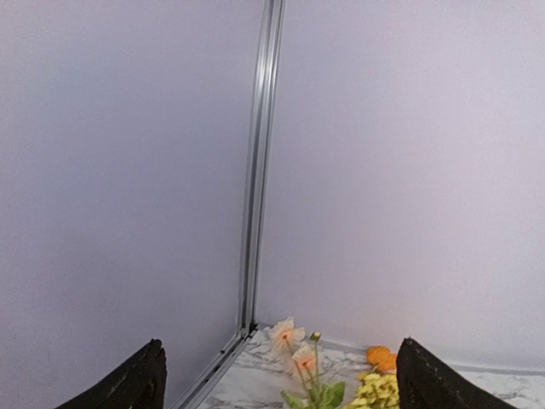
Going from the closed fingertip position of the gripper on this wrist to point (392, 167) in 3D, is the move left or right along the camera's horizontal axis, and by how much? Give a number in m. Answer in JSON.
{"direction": "right", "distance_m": 0.198}

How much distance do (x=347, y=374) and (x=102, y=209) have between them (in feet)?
1.524

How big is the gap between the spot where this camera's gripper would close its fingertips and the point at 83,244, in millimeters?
228

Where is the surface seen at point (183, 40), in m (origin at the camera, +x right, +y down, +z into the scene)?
(-0.117, -0.210, 0.300)

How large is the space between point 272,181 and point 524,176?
48.5 centimetres

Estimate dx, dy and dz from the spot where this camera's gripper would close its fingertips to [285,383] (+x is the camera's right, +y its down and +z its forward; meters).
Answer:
(0.012, 0.237, 0.328)

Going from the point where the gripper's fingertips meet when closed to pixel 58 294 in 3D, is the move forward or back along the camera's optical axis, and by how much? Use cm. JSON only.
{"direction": "forward", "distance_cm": 10.7}

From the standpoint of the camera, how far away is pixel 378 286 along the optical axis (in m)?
0.510

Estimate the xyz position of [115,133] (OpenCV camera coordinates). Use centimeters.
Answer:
(-15.9, -7.5, 24.3)

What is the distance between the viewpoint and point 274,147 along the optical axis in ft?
1.769

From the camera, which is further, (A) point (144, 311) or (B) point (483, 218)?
(B) point (483, 218)

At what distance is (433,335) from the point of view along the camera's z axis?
0.482 m

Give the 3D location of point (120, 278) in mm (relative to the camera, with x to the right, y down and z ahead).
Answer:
(-172, 74, 277)

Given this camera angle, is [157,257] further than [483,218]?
No

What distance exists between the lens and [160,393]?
83 millimetres

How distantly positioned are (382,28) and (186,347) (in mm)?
648

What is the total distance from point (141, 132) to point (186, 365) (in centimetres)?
36.7

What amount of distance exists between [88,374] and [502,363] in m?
0.736

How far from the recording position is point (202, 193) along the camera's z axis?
0.412m

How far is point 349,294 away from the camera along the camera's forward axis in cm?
53.2

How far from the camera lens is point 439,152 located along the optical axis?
1.430ft

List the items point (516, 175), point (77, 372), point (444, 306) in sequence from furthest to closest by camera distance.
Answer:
point (444, 306) → point (516, 175) → point (77, 372)

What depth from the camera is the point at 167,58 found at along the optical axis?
11.22 inches

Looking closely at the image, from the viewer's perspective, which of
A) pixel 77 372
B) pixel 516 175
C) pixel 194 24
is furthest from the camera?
pixel 516 175

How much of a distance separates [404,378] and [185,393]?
435 mm

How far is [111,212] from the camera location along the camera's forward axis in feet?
0.842

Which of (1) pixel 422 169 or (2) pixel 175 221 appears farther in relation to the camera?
(1) pixel 422 169
